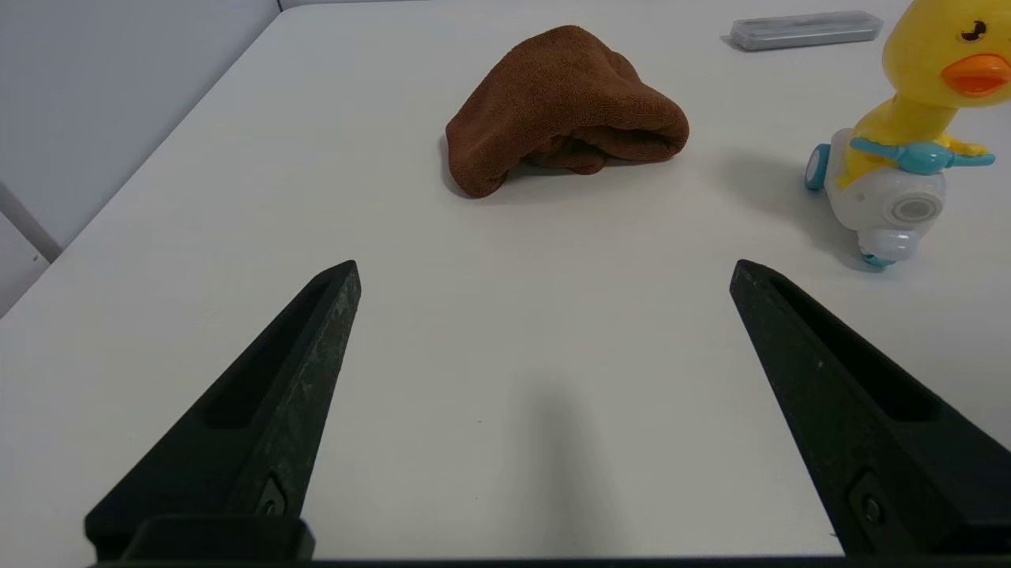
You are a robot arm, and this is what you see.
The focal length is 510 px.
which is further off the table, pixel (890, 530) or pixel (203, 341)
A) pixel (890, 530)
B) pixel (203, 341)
A)
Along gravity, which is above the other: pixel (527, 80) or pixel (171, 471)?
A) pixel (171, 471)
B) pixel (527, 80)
A)
